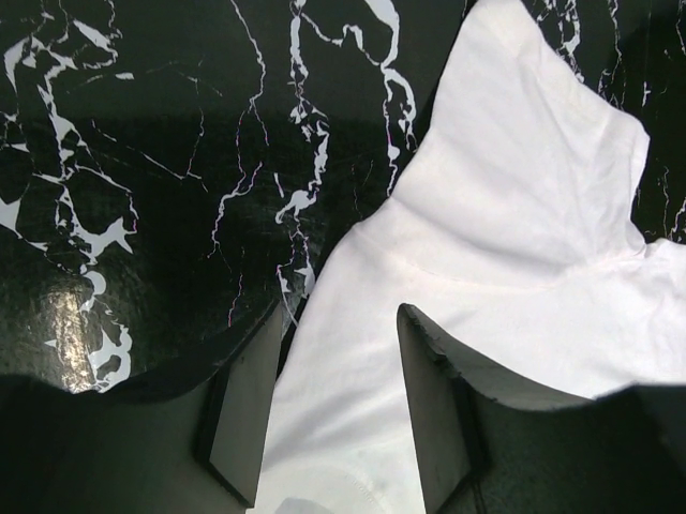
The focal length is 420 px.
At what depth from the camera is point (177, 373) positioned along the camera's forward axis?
8.3 cm

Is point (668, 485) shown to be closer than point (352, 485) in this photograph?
Yes

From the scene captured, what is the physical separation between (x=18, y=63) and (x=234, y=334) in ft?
0.43

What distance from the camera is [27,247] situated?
156mm

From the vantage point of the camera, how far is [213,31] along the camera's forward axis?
17.3 cm

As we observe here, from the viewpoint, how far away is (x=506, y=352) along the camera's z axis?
0.27 m

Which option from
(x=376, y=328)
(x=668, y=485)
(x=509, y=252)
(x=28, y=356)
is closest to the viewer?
(x=668, y=485)

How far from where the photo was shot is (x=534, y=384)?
0.08m

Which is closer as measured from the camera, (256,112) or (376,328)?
(256,112)

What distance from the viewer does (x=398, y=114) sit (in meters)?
0.21

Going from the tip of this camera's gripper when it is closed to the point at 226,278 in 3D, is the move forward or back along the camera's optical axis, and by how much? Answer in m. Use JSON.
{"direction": "forward", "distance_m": 0.039}

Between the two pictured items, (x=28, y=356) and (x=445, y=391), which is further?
(x=28, y=356)

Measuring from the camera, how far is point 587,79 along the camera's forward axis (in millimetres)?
269

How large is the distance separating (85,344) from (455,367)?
0.15 meters

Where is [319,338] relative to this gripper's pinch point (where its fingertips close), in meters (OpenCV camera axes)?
(-0.010, 0.020, 0.059)

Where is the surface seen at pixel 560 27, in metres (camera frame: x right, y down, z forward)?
(0.132, -0.143, 0.253)

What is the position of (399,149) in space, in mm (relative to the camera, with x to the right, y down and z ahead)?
(28, -58, 217)

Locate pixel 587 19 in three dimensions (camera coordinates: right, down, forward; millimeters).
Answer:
(154, -153, 262)

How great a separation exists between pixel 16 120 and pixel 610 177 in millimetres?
325

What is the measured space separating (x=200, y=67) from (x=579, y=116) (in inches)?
9.03

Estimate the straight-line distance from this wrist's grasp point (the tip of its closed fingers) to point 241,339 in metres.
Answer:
0.05

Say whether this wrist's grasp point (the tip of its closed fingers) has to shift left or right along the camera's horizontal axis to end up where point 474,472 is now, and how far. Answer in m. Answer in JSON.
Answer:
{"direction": "right", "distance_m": 0.023}

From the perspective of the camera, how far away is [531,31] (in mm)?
234

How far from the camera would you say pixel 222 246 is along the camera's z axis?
0.19 meters

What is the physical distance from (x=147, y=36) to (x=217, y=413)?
15.5cm

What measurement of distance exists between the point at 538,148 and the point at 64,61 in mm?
244

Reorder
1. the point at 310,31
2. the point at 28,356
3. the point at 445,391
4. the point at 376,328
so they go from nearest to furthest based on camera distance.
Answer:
the point at 445,391 → the point at 28,356 → the point at 310,31 → the point at 376,328
